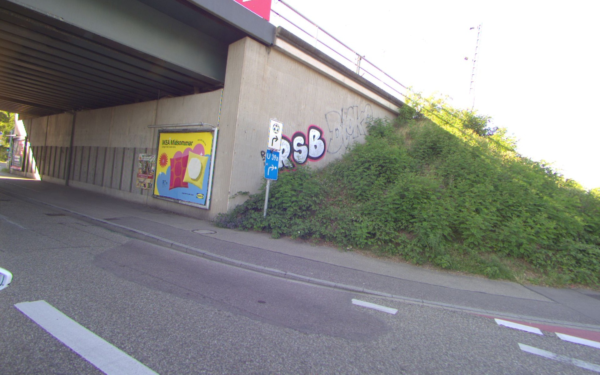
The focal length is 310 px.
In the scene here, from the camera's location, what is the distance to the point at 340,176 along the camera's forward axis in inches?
477

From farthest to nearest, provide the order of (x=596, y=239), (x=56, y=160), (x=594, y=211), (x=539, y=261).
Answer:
(x=56, y=160)
(x=594, y=211)
(x=596, y=239)
(x=539, y=261)

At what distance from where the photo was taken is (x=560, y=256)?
7687 millimetres

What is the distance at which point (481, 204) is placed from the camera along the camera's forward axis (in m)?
8.59

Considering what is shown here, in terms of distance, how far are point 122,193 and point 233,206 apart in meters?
7.76

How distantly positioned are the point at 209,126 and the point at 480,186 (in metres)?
8.94

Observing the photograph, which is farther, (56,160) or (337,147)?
(56,160)

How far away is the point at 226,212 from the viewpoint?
10227mm

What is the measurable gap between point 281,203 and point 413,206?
4059 millimetres

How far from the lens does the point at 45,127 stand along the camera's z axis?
74.2 ft

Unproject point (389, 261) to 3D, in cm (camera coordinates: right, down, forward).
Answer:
(218, 156, 760)

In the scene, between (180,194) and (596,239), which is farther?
(180,194)

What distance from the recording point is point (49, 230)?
7535mm

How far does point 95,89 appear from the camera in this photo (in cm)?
1462

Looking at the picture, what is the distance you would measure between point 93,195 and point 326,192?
40.2ft

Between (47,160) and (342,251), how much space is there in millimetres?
23988

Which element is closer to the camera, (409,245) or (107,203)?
(409,245)

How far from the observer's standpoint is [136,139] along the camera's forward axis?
14.3m

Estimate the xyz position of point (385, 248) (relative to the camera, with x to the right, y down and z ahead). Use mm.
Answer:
(2215, 1341, 8093)

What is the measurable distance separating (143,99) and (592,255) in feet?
59.1

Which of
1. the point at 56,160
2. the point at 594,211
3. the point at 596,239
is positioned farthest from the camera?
the point at 56,160

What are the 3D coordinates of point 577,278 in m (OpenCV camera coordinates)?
(6.58, 1.90, 7.35)

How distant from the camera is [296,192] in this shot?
10.6 metres
